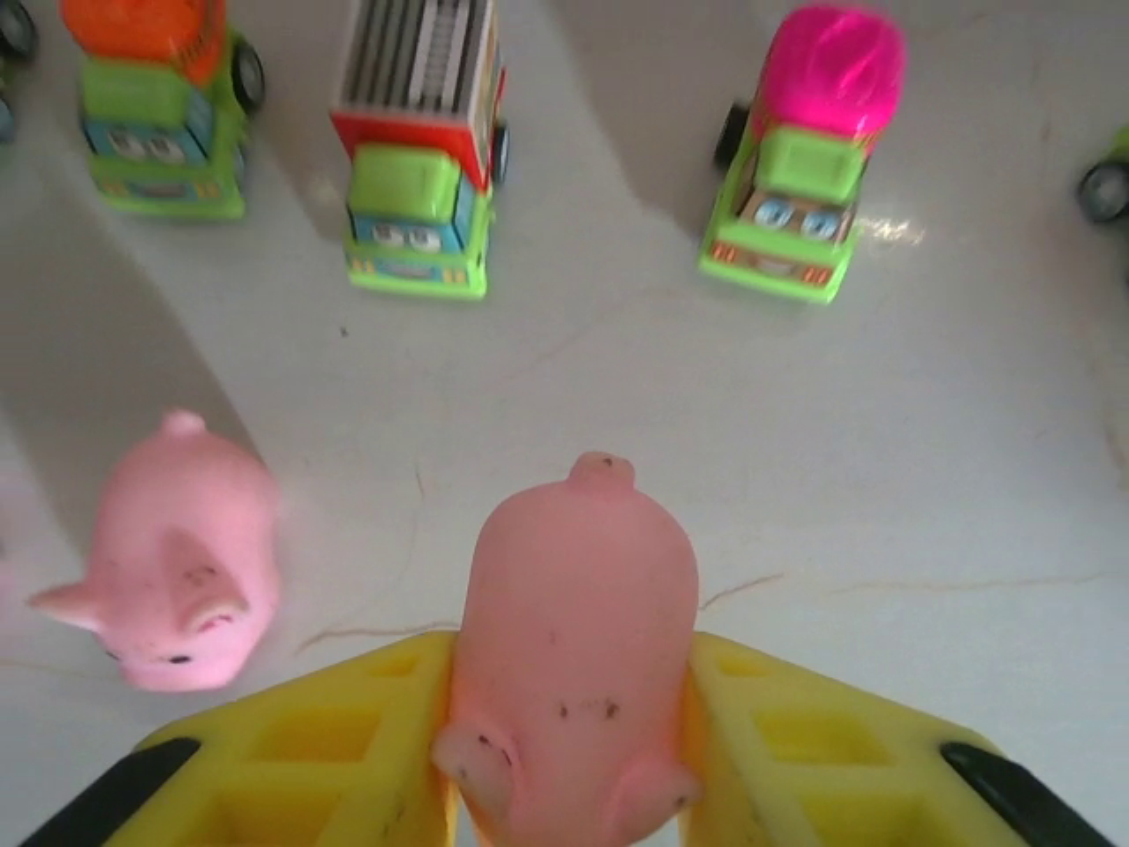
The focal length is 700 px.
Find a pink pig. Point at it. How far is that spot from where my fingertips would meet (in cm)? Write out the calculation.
Where the fingertips would meet: pixel (571, 671), depth ≈ 9.4 cm
Pink pig: pixel (558, 742), depth ≈ 7.5 cm
Ahead = object depth - fingertip depth = 7.5 - 9.4 = -1.9 cm
Right of the fingertips ≈ -0.2 cm
Down from the fingertips ≈ 0.1 cm
Total distance = sqrt(ahead^2 + right^2 + down^2) = sqrt((-1.9)^2 + (-0.2)^2 + 0.1^2) = 1.9 cm
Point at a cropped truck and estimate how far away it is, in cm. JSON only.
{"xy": [173, 83], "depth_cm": 13.2}
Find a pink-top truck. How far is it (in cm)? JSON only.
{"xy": [794, 149], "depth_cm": 12.6}
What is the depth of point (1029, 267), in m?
0.154
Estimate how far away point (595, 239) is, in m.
0.156
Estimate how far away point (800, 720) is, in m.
0.071
